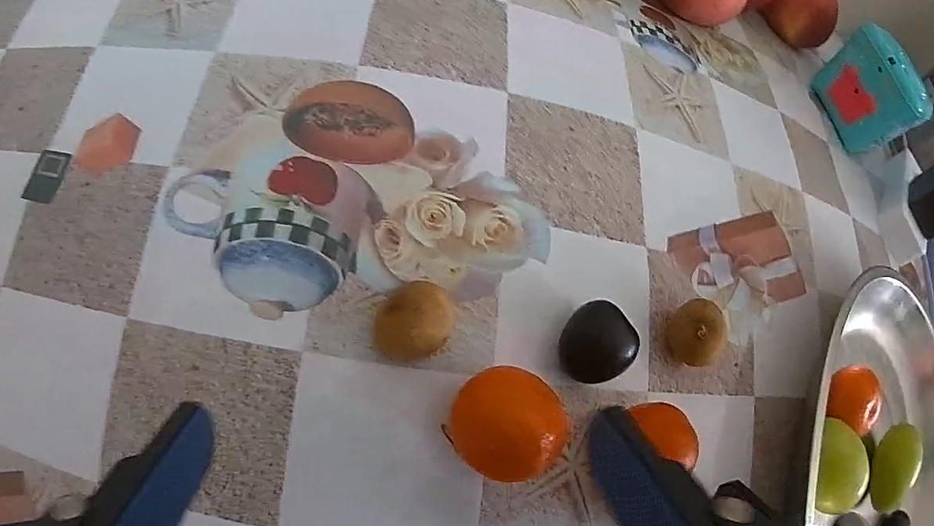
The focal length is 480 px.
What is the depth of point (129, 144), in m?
0.173
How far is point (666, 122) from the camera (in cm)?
20.8
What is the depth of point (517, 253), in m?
0.177
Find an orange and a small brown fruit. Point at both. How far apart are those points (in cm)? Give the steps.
Orange: pixel (507, 426), depth ≈ 12.7 cm
Small brown fruit: pixel (695, 326), depth ≈ 15.6 cm
Gap across the image ≈ 8.4 cm
Depth gap = 15.6 - 12.7 = 2.9 cm
Total distance = √(gap across the image² + depth gap²) = √(8.4² + 2.9²) = 8.9 cm
